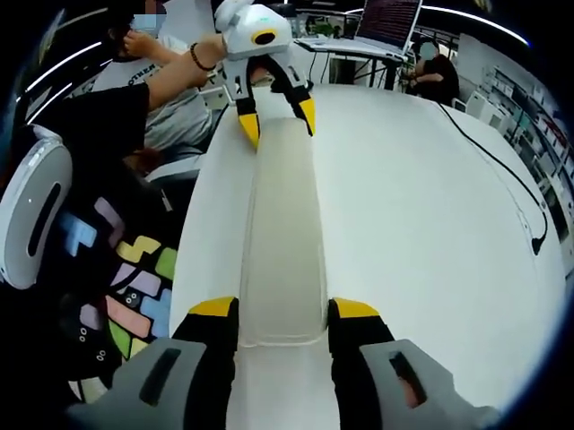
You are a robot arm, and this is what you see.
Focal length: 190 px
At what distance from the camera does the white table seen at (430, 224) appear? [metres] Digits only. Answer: 0.159
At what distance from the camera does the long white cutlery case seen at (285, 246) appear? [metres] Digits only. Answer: 0.125
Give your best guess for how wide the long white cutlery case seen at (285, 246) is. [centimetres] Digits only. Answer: 5.3
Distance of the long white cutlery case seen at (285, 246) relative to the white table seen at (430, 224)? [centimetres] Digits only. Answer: 16.0
